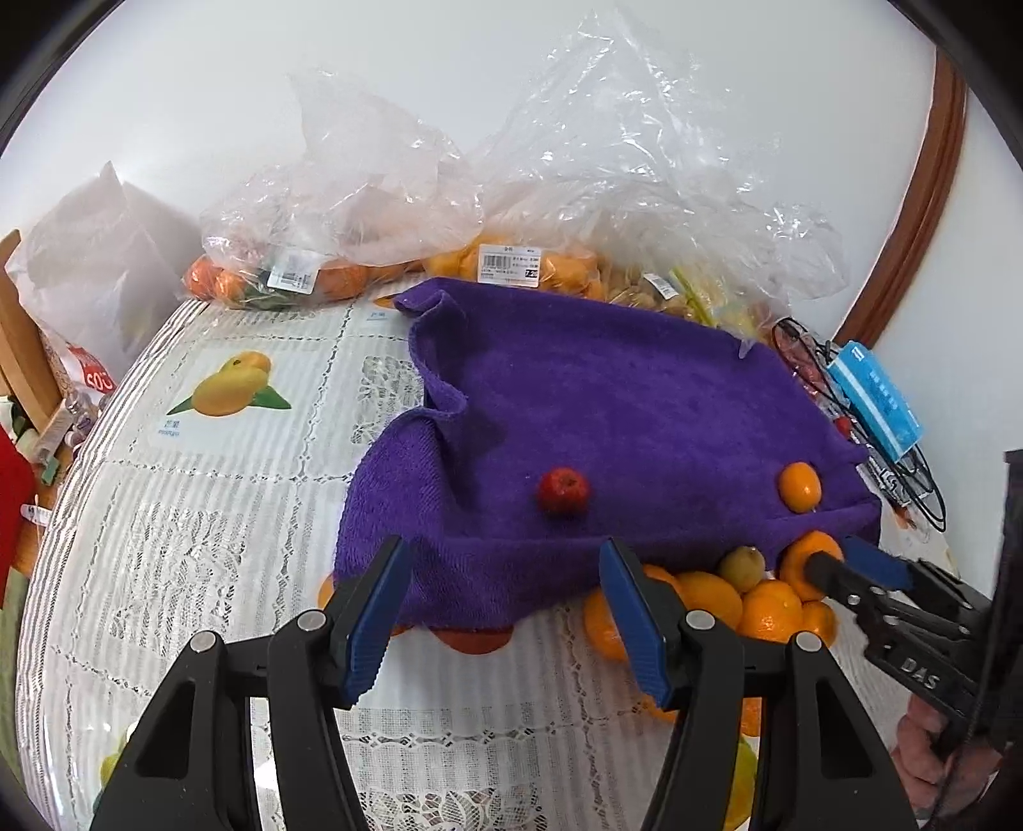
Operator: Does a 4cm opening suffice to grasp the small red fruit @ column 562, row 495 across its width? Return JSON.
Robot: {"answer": true}
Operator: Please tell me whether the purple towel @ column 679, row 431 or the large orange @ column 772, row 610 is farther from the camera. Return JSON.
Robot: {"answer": "purple towel"}
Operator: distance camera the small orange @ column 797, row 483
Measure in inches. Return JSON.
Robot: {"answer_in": 8.4}
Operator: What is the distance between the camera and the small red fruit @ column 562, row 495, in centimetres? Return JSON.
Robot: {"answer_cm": 17.8}
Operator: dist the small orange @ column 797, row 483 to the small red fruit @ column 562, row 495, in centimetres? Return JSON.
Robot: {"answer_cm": 17.7}
